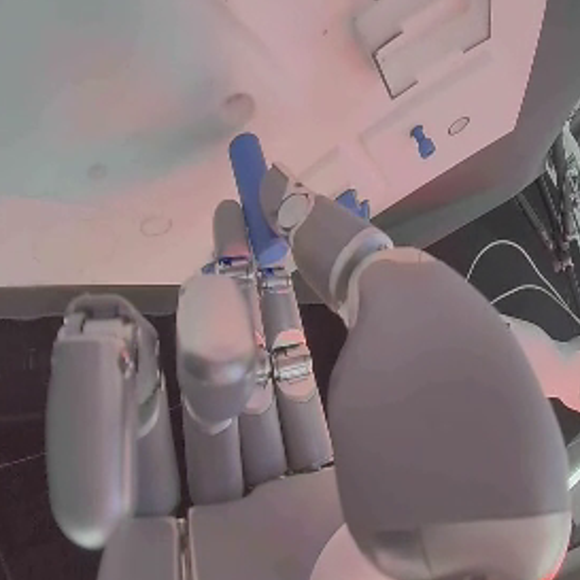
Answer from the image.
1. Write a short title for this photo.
Robotic hand gripping a blue cylinder
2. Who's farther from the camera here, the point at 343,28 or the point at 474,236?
the point at 474,236
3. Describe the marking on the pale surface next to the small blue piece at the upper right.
A small dark oval outline
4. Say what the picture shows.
A grey robotic hand holds a blue cylindrical piece over a pale, pinkish surface with a few other small blue pieces nearby.
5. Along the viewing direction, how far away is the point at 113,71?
~3.8 in
